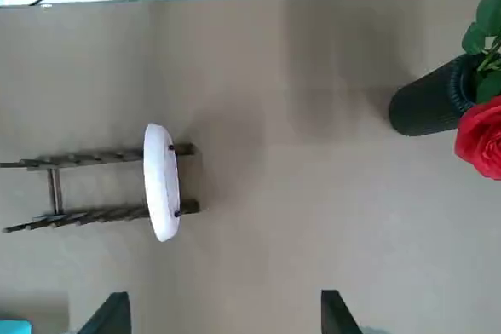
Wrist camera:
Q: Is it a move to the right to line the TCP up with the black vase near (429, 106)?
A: Yep
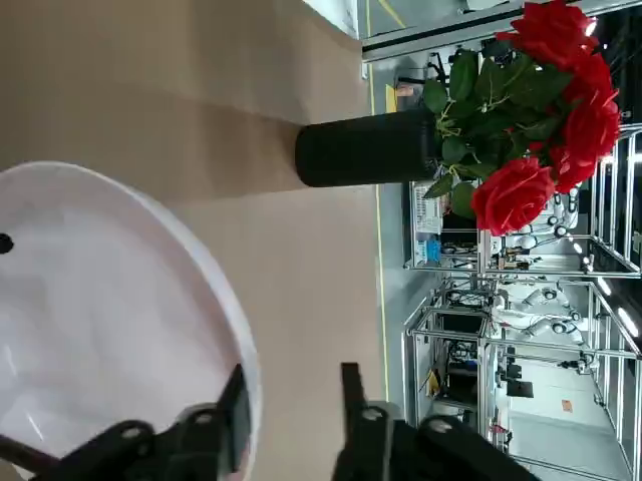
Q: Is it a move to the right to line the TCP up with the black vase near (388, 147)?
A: Yep
